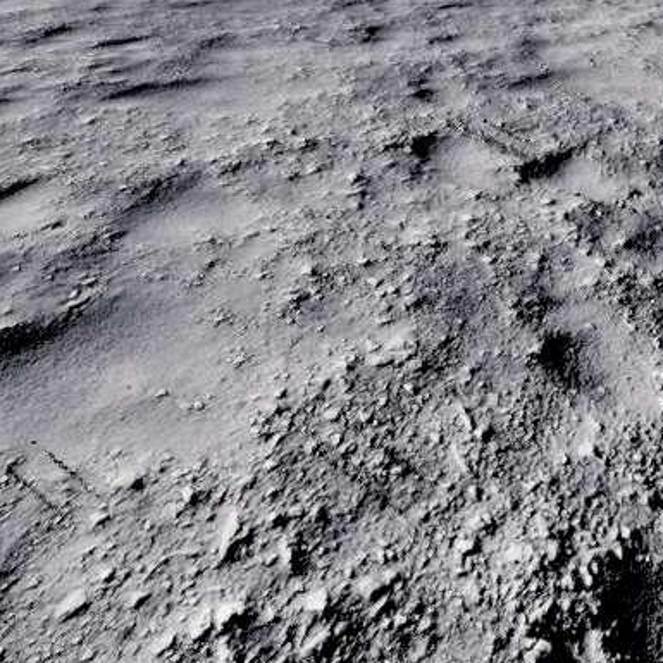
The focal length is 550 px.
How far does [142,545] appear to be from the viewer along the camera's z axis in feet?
6.88

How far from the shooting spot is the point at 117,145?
5106 mm

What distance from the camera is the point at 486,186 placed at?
419 centimetres

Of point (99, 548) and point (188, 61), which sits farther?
point (188, 61)

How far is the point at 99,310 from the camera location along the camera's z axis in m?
3.27

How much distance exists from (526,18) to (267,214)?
7037 mm

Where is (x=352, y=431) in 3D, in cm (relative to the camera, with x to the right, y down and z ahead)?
(10, 45, 243)

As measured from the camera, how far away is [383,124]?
527 cm

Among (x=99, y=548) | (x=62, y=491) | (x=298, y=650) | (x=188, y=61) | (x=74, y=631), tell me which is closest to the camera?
(x=298, y=650)

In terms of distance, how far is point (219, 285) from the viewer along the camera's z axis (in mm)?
3387

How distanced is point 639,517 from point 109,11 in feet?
32.4

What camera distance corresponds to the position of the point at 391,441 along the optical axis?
2.36 m

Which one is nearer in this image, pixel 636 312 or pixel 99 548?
pixel 99 548

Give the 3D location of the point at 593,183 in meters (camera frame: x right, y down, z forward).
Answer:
(2.05, -1.15, 4.15)

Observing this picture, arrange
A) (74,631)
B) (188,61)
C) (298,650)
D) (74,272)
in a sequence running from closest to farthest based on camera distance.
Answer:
(298,650) < (74,631) < (74,272) < (188,61)

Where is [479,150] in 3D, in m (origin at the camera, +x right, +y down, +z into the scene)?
(1.29, -1.53, 4.73)

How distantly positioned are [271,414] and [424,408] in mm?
700

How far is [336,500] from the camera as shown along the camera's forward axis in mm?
2157

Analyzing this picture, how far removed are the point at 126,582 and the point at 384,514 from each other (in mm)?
940

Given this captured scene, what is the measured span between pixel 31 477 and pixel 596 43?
26.6ft

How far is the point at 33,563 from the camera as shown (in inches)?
82.1

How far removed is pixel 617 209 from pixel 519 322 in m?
1.61

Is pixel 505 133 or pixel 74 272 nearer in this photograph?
pixel 74 272
